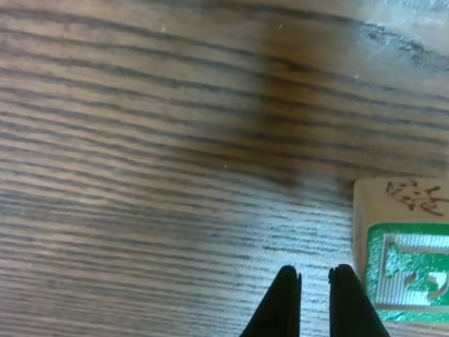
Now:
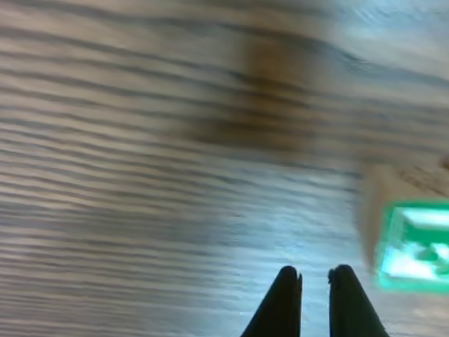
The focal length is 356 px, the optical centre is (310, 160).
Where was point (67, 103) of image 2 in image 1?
[107, 92]
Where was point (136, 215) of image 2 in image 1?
[175, 214]
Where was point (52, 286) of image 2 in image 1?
[85, 285]
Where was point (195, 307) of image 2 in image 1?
[232, 314]
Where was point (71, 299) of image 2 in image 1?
[104, 300]
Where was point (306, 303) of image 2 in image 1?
hidden
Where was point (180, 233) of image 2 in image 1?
[219, 235]
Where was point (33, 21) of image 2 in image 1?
[76, 4]
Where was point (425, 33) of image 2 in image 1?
out of view
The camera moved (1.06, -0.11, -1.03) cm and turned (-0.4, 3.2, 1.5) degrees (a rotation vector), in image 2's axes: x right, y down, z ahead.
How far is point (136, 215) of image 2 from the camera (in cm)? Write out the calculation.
Match in image 1: (175, 214)
Lens distortion: small
Corrected for the turn = (175, 214) rotated by (0.4, -3.2, -1.5) degrees = (153, 217)
Disparity in x = 153 - 136 = 17 px
Pixels from centre = 153 - 310 = -157 px
Depth = (focal length * move right - pixels from centre * move ahead) / disparity = (356 * 1.06 - (-157) * (-1.03)) / 17 = (377.36 - 161.71) / 17 = 215.65 / 17 = 12.7 cm
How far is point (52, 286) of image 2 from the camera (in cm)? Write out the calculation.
Match in image 1: (85, 285)
Lens distortion: small
Corrected for the turn = (85, 285) rotated by (0.4, -3.2, -1.5) degrees = (60, 293)
Disparity in x = 60 - 52 = 8 px, too small to triangulate
Depth by eye: about 13.3 cm
